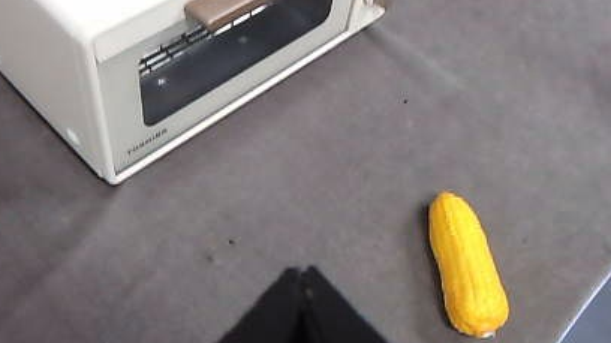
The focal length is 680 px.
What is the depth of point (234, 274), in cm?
56.3
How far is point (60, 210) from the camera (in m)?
0.58
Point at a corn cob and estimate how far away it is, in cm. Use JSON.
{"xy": [466, 262], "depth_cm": 55.4}
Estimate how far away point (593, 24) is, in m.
0.81
